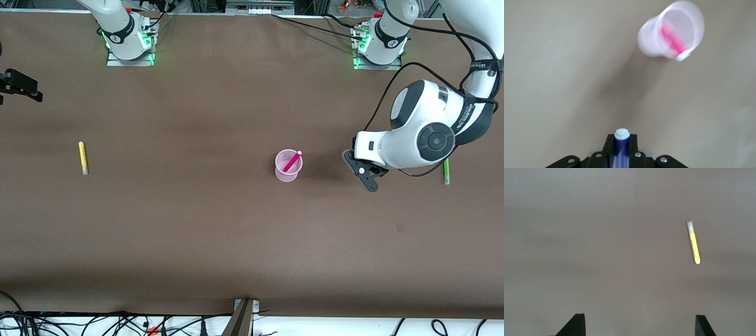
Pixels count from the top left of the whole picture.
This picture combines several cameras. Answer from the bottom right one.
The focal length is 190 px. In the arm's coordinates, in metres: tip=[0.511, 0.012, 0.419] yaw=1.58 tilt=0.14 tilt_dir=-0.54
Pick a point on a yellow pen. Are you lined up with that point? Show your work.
Yellow pen: at (693, 243)
Going straight down, the gripper lands at: (659, 238)
Offset right in the picture ≈ 0.103 m
Offset up in the picture ≈ -0.014 m
Picture right, in the arm's axes = (cos(yaw), sin(yaw)) = (cos(1.58), sin(1.58)) = (-0.009, 1.000)
Picture up, in the arm's axes = (-sin(yaw), cos(yaw)) = (-1.000, -0.009)
Move = offset right × picture right + offset up × picture up = 0.103 × (-0.009, 1.000) + (-0.014) × (-1.000, -0.009) = (0.013, 0.103) m
Goal = tip + move = (0.511, 0.012) + (0.013, 0.103) = (0.524, 0.115) m
Distance to move = √(0.013² + 0.103²) = 0.104 m
Lined up (within 0.02 m)? 0.104 ≥ 0.02, so no
